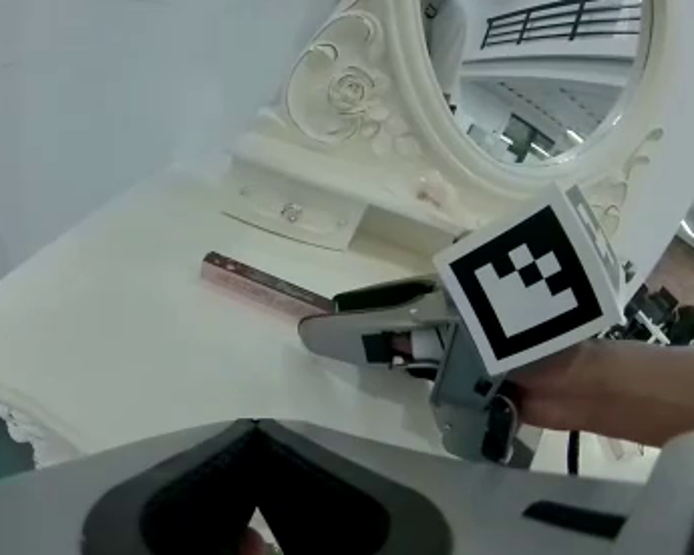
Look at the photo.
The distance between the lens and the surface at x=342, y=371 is 238 mm.
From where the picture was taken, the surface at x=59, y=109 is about 339 mm away.
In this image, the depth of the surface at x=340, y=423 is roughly 199 mm.
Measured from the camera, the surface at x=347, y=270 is 374 mm away.
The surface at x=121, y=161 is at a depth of 414 mm.
